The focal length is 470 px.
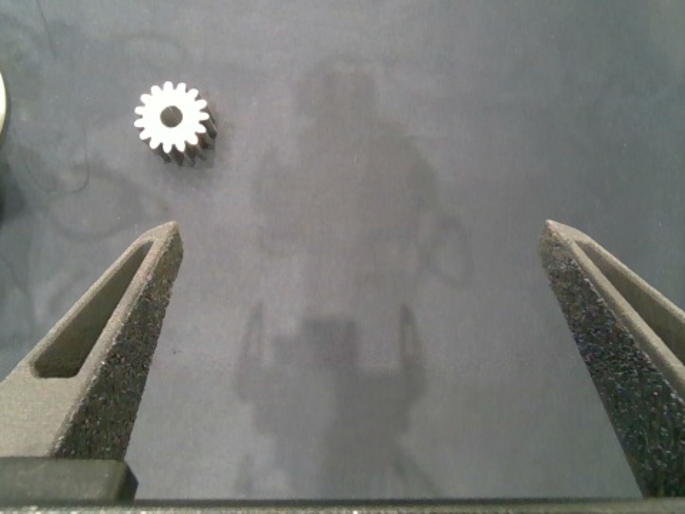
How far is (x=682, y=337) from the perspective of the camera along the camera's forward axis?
9.0cm

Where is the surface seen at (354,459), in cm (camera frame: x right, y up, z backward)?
(0.8, -14.0, -32.2)

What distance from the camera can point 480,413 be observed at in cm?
33.2

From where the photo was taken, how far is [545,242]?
0.127 metres

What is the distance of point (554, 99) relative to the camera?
0.363 m

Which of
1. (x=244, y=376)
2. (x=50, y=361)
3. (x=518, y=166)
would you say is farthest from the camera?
(x=518, y=166)

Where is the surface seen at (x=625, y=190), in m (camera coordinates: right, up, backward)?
(0.213, 0.050, -0.359)

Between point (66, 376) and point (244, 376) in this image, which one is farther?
point (244, 376)

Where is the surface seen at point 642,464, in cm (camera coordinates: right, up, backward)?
(5.4, -3.8, -8.6)

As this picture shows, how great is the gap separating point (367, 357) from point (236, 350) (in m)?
0.093

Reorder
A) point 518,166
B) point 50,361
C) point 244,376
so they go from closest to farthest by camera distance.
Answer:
point 50,361 < point 244,376 < point 518,166

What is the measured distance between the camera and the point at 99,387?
0.249ft

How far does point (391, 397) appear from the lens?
1.078ft

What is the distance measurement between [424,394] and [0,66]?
397 millimetres

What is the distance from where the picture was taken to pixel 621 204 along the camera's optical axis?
358 mm

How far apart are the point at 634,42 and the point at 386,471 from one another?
1.242ft

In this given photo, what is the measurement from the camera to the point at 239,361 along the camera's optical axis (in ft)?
1.059

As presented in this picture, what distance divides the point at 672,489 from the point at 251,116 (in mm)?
324

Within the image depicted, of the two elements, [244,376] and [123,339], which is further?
[244,376]

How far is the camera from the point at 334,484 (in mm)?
319

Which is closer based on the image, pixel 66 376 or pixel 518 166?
pixel 66 376

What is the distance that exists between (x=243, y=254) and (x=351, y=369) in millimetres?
112

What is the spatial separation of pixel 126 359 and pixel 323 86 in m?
0.302
